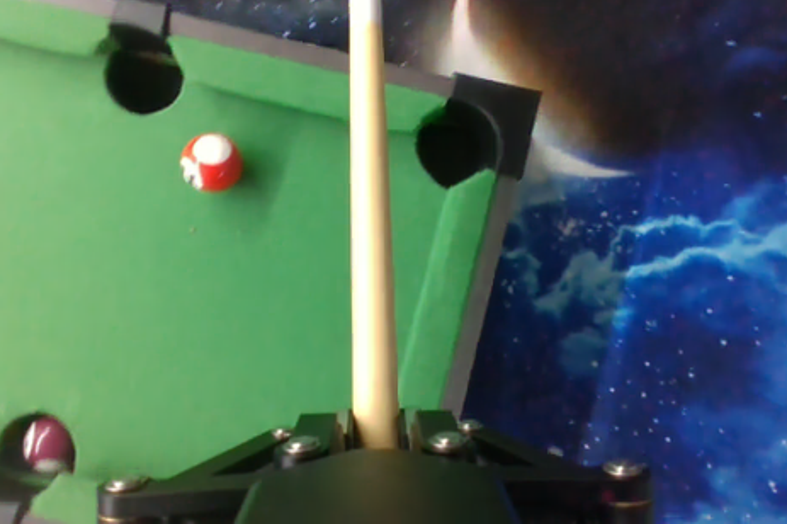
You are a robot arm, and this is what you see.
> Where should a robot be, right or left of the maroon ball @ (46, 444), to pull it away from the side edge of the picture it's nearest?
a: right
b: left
a
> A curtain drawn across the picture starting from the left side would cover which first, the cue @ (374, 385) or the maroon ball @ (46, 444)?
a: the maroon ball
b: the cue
a
